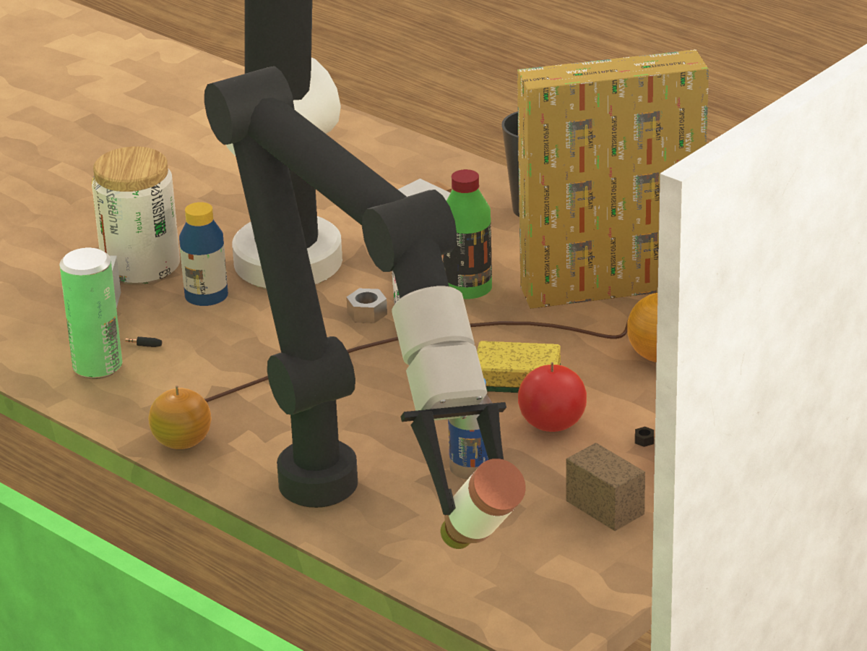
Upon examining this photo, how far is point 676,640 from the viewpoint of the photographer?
2104 mm

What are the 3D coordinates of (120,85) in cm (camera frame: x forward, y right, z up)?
(327.4, -40.4, 30.9)

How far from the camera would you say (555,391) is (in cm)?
253.6

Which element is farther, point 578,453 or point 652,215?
point 652,215

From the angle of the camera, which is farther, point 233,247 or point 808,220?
point 233,247

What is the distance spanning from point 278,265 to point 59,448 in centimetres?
153.8

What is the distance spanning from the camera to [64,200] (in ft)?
9.91

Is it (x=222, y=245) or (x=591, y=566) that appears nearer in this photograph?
(x=591, y=566)

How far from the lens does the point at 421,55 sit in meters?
4.97

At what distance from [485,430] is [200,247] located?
2.107 ft

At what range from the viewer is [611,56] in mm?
4937

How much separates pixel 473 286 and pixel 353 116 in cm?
46.8

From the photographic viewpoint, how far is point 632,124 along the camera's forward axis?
2681 millimetres

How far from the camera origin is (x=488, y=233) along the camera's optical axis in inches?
109.17

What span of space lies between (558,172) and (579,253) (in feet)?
0.35

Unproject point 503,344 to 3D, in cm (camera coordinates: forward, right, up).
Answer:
(266.5, 7.4, -2.0)

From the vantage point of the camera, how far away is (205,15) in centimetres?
515.2
